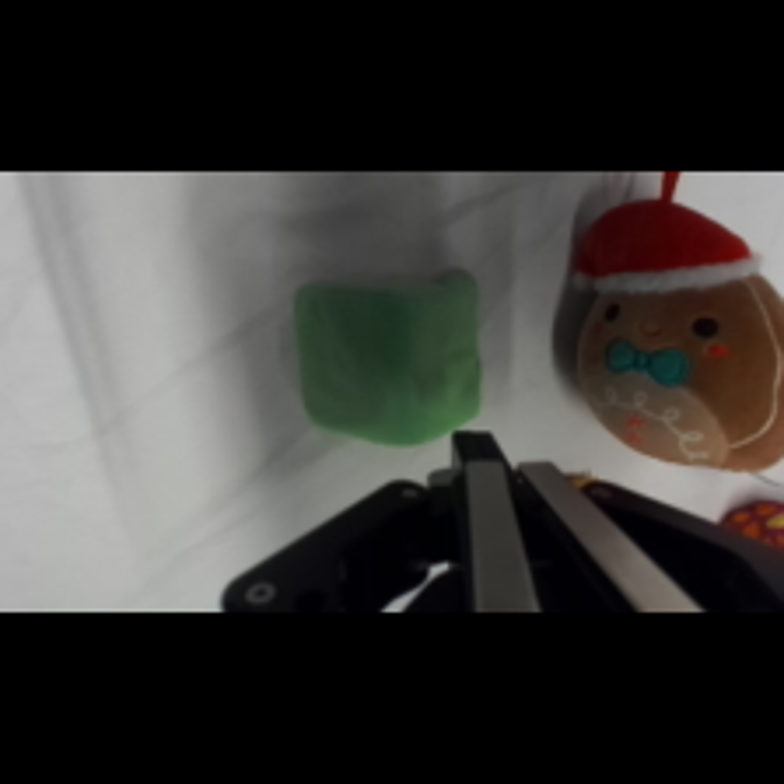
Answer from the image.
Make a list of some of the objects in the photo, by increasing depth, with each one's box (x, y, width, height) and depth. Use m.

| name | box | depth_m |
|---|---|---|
| brown gingerbread plush toy | [578, 172, 206, 300] | 0.186 |
| green cloth | [298, 273, 185, 171] | 0.211 |

